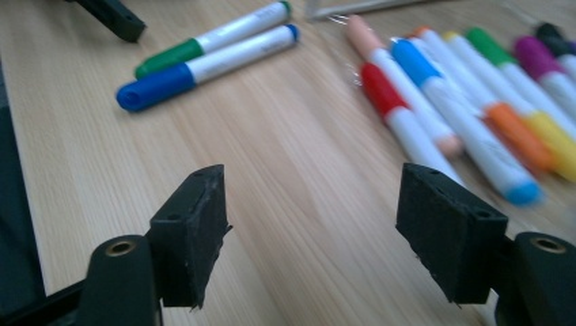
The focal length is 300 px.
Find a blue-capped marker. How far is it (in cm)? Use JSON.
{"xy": [166, 83], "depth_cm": 18.1}
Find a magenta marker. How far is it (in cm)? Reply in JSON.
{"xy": [538, 64], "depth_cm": 21.1}
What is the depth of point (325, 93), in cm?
20.3
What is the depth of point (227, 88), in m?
0.200
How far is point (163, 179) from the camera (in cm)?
16.1
